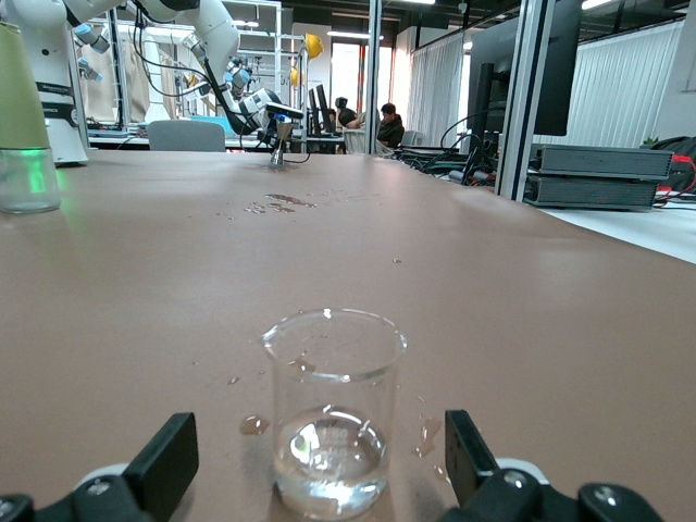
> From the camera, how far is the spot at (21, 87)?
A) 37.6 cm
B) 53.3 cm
B
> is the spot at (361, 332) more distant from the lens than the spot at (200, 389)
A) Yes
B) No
A
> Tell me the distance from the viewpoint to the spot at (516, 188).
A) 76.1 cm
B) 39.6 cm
A
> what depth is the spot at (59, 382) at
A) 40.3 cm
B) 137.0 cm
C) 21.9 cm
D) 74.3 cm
C
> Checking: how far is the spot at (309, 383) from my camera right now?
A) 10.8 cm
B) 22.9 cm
B
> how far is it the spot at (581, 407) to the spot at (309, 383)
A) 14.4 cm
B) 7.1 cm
A
